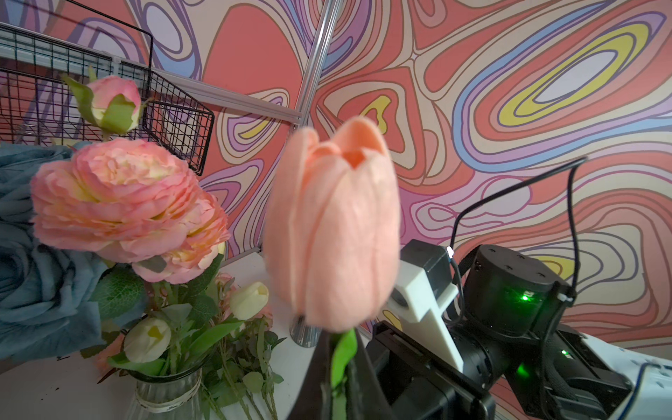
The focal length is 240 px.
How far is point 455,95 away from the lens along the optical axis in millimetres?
542

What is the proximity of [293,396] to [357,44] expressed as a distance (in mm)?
724

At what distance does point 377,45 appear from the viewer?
1.975 ft

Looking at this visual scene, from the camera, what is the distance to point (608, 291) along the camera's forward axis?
48.5cm

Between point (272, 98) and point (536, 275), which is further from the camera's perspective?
point (272, 98)

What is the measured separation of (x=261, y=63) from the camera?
21.88 inches

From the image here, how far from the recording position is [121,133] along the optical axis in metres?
0.14

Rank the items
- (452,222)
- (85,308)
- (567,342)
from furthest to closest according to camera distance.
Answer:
(452,222) → (567,342) → (85,308)

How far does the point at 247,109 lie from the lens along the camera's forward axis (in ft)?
1.74

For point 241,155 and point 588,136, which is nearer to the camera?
point 588,136

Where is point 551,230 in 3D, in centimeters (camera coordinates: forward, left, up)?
(50.7, -46.1, -4.8)

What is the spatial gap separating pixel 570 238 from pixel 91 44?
35.12 inches

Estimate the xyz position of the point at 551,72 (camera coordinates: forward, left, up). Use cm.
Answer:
(46.2, -42.2, 24.8)

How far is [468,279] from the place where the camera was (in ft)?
0.77

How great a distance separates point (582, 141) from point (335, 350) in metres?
0.64

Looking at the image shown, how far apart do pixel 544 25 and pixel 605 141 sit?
9.45 inches

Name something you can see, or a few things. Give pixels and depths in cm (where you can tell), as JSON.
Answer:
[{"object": "ruffled bloom", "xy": [120, 200], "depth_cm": 12.1}, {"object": "vase", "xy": [167, 393], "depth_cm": 28.0}, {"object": "peach-pink tulip", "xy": [333, 233]}, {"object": "bud", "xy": [113, 98], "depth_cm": 13.4}]

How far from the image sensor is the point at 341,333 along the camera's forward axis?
2.93 inches
